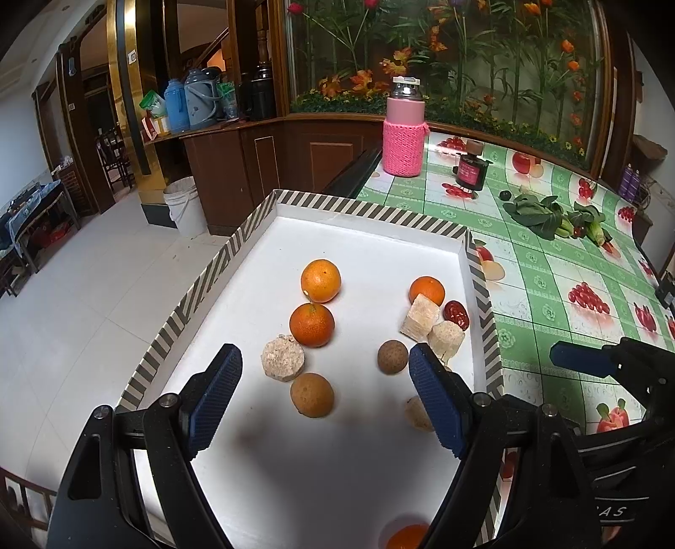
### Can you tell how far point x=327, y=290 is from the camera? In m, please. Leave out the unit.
0.201

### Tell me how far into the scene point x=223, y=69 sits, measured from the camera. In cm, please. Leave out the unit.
126.3

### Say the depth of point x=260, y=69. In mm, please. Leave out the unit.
1075

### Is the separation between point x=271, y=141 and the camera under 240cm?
yes

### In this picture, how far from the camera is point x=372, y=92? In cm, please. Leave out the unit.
102.2

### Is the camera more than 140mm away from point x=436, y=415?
no

